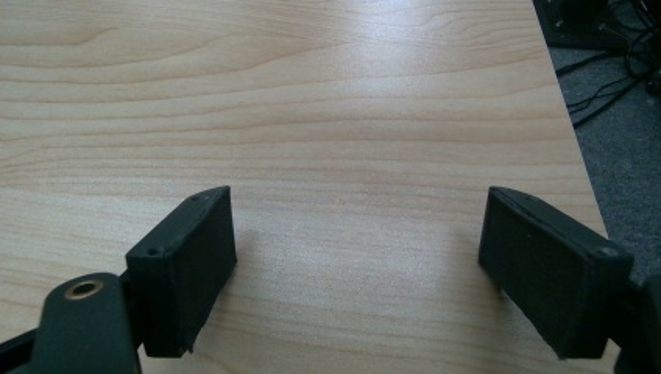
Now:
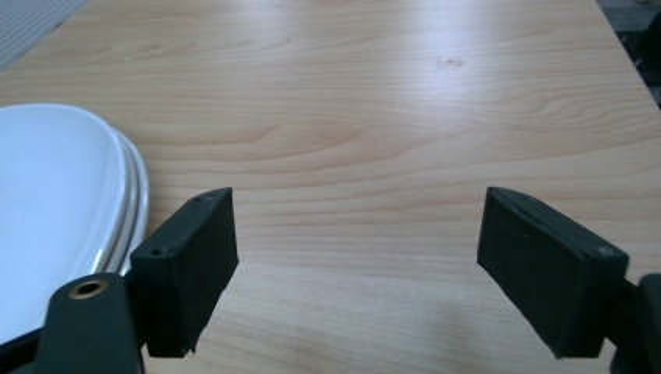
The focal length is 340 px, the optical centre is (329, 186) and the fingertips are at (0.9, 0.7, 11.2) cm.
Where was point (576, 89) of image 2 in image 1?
[466, 5]
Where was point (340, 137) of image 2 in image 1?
[190, 44]
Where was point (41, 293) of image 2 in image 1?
out of view
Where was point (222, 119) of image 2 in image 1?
[39, 15]
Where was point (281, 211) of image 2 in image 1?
[96, 129]
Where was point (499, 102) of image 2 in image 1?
[383, 13]
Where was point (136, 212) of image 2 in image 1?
out of view
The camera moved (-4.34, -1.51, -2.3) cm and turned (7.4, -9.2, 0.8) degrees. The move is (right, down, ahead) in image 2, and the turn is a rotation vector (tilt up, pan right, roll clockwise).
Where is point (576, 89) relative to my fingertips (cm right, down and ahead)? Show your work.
Match in image 1: (466, 5)
Lens distortion: small
With the camera's turn undone = (466, 5) rotated by (-7.4, 9.2, -0.8) degrees = (521, 44)
Disparity in x = 521 - 576 = -55 px
Pixels from centre = 521 - 329 = 192 px
Depth = (focal length · move right - pixels from centre · move ahead) / disparity = (340 · (-4.34) - 192 · (-2.3)) / (-55) = (-1475.6 - (-441.6)) / (-55) = -1034 / (-55) = 18.8 cm
Right of the camera = (x - centre x) · depth / focal length = (576 - 329) · 18.8 / 340 = 13.7 cm
Down from the camera = (y - centre y) · depth / focal length = (89 - 186) · 18.8 / 340 = -5.4 cm
Offset = (right, down, depth) - fingertips = (13.7, -5.4, 18.8) - (0.9, 0.7, 11.2) = (12.8, -6.1, 7.6) cm
Between the fingers? no
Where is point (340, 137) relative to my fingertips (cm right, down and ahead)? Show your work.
Match in image 1: (190, 44)
Lens distortion: small
With the camera's turn undone = (190, 44) rotated by (-7.4, 9.2, -0.8) degrees = (253, 100)
Disparity in x = 253 - 340 = -87 px
Pixels from centre = 253 - 329 = -76 px
Depth = (focal length · move right - pixels from centre · move ahead) / disparity = (340 · (-4.34) - (-76) · (-2.3)) / (-87) = (-1475.6 - 174.8) / (-87) = -1650.4 / (-87) = 19.0 cm
Right of the camera = (x - centre x) · depth / focal length = (340 - 329) · 19.0 / 340 = 0.6 cm
Down from the camera = (y - centre y) · depth / focal length = (137 - 186) · 19.0 / 340 = -2.7 cm
Offset = (right, down, depth) - fingertips = (0.6, -2.7, 19.0) - (0.9, 0.7, 11.2) = (-0.3, -3.4, 7.8) cm
Between the fingers? no
